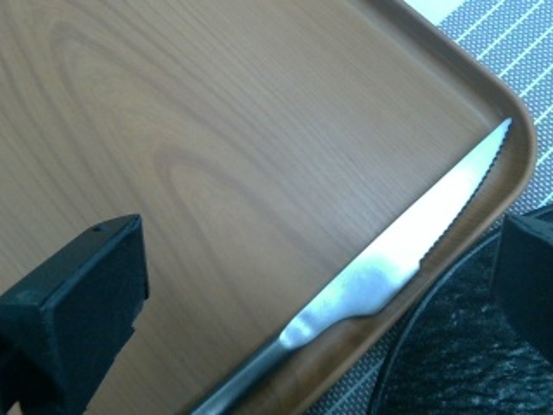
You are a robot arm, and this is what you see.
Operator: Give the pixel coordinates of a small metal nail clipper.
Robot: This image doesn't seem to have a small metal nail clipper in it.
Operator: Which one is more distant from the lens: the point at <277, 280> or the dark round plate seen at <472, 346>? Answer in a sentence.
Robot: I think the point at <277, 280>.
Operator: the depth at the point at <209, 139>? Tell me briefly.
Robot: Looks like 16.7 cm.
Operator: how far is the point at <106, 26> from the point at <425, 134> in real life
Tell me briefly.
Robot: Approximately 16.0 cm.
Operator: How far does the steel table knife seen at <387, 270> lie from the point of view of this shot? Answer in a sentence.
Robot: The camera is 14.6 cm from the steel table knife seen at <387, 270>.
